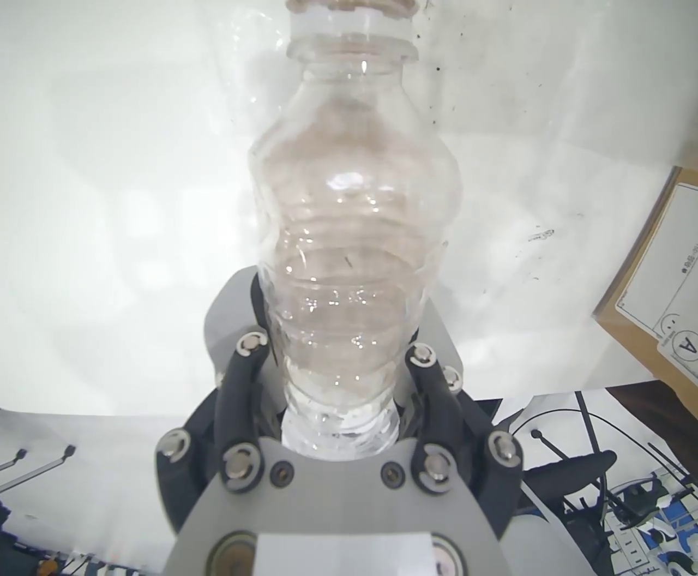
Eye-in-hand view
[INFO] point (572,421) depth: 61.8 inches
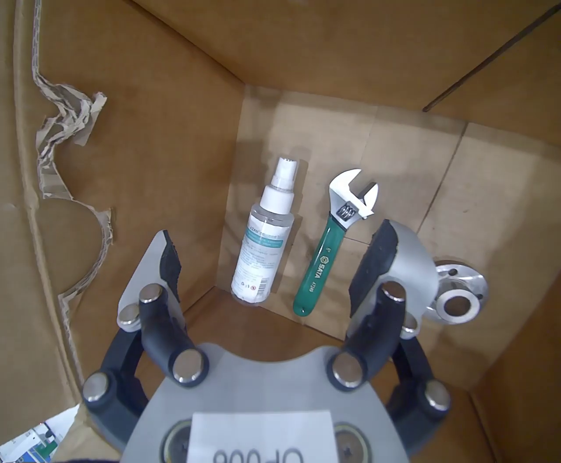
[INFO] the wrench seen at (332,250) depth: 7.5 inches
